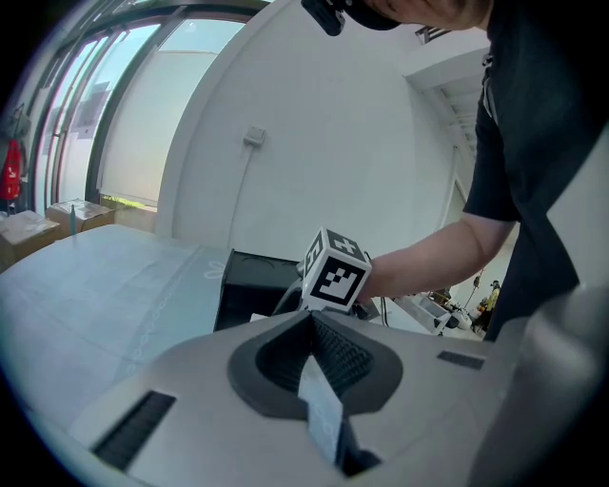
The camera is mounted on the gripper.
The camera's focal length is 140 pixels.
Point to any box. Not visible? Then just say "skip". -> (x=249, y=287)
